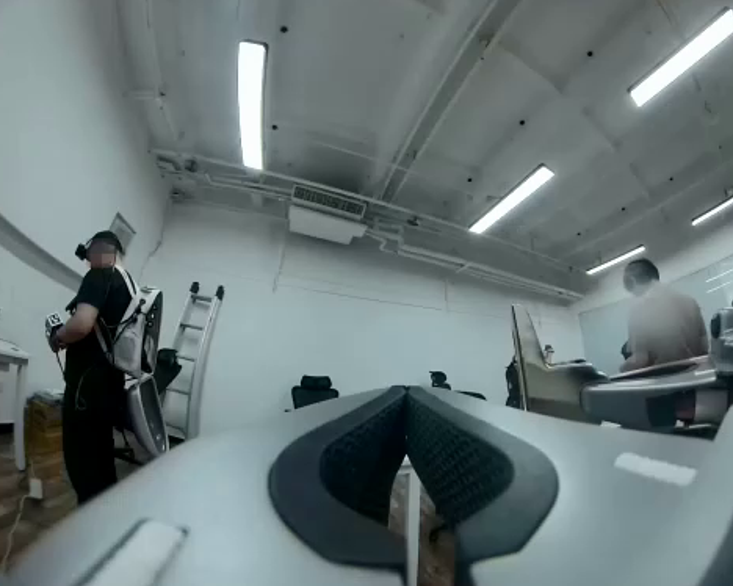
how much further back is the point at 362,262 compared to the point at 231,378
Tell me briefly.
The point at 362,262 is 3.9 feet farther back.
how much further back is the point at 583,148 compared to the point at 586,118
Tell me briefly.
The point at 583,148 is 1.5 feet farther back.
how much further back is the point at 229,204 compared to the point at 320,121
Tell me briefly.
The point at 229,204 is 4.1 feet farther back.
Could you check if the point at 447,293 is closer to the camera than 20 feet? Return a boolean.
true
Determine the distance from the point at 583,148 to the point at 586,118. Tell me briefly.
~2.0 feet
